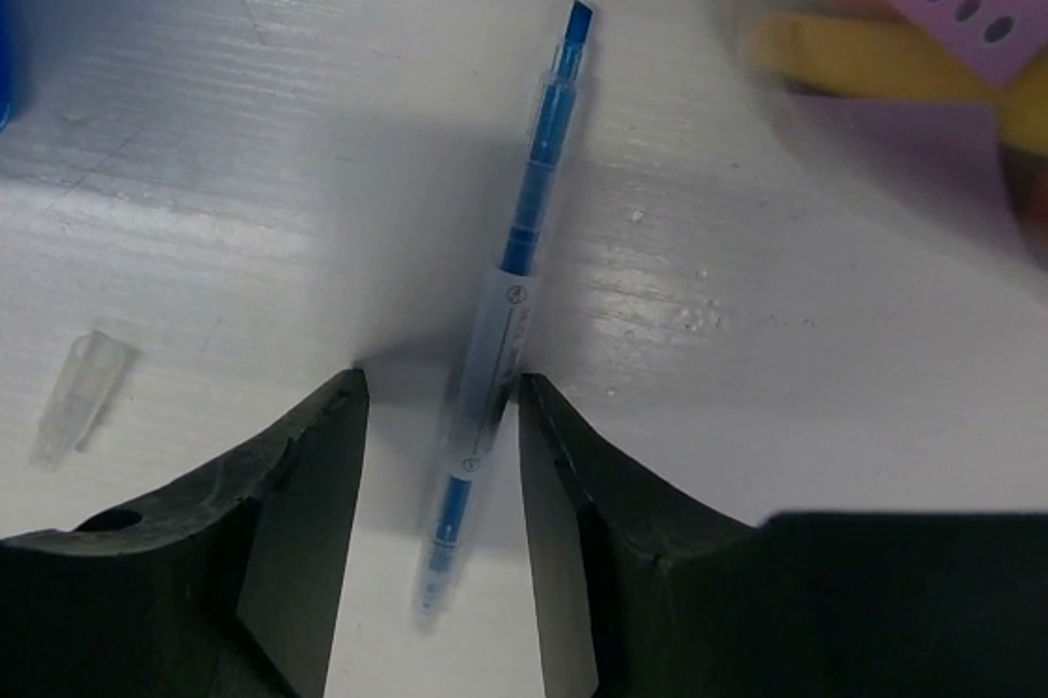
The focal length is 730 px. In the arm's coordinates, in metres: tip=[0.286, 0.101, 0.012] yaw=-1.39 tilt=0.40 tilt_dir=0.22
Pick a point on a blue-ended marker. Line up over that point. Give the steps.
Blue-ended marker: at (508, 305)
Going straight down, the gripper lands at: (439, 384)
Offset right in the image ≈ 0.014 m
Offset up in the image ≈ 0.020 m
Image right, in the arm's axes = (cos(yaw), sin(yaw)) = (cos(-1.39), sin(-1.39)) = (0.180, -0.984)
Image up, in the arm's axes = (-sin(yaw), cos(yaw)) = (0.984, 0.180)
Move = offset right * image right + offset up * image up = 0.014 * (0.180, -0.984) + 0.020 * (0.984, 0.180) = (0.022, -0.010) m
New position = tip + move = (0.286, 0.101) + (0.022, -0.010) = (0.308, 0.091) m
Length of the move = sqrt(0.022^2 + (-0.010)^2) = 0.024 m
Lined up before the move (within 0.02 m)? 0.024 >= 0.02, so no
